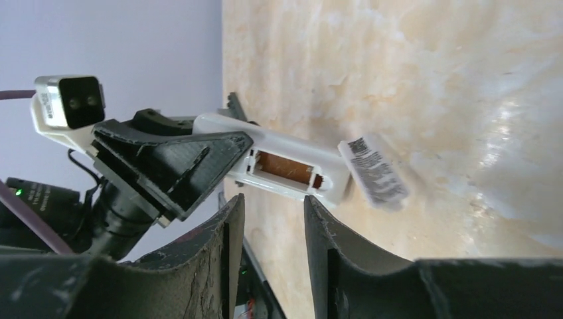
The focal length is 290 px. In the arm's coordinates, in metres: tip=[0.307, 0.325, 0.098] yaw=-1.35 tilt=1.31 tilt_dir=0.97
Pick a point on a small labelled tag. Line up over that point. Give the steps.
Small labelled tag: at (376, 177)
Spot straight below the gripper: (400, 190)
Offset right in the picture ≈ 0.006 m, ignoring height (the point only appears left of the landing spot because of the viewpoint)
Offset up in the picture ≈ 0.010 m
Picture right, in the arm's axes = (cos(yaw), sin(yaw)) = (cos(-1.35), sin(-1.35)) = (0.219, -0.976)
Picture up, in the arm's axes = (-sin(yaw), cos(yaw)) = (0.976, 0.219)
Move = offset right × picture right + offset up × picture up = 0.006 × (0.219, -0.976) + 0.010 × (0.976, 0.219) = (0.011, -0.004) m
New position = tip + move = (0.307, 0.325) + (0.011, -0.004) = (0.318, 0.321) m
Distance to move = √(0.011² + (-0.004)²) = 0.012 m
Lined up to begin with (within 0.02 m)? 0.012 < 0.02, so yes
